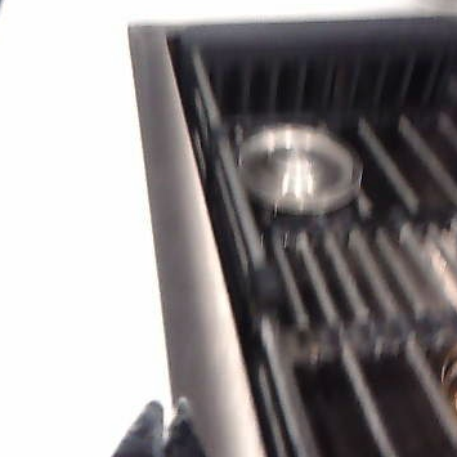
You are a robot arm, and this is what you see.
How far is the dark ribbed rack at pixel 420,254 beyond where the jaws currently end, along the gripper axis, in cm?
Around 20.9 cm.
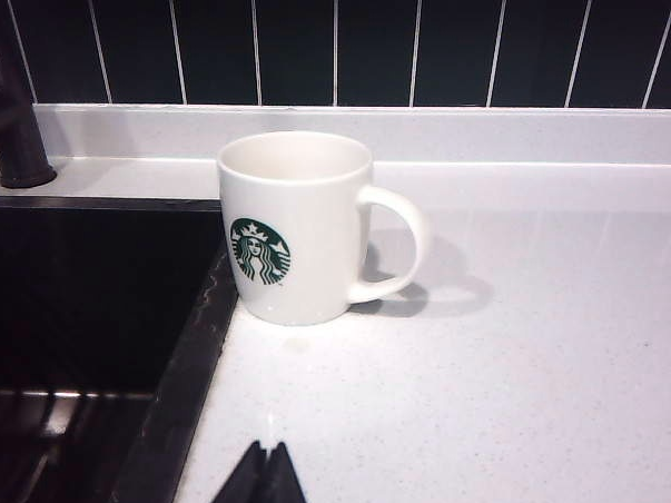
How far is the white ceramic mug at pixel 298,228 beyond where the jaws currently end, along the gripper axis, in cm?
Around 16.5 cm.
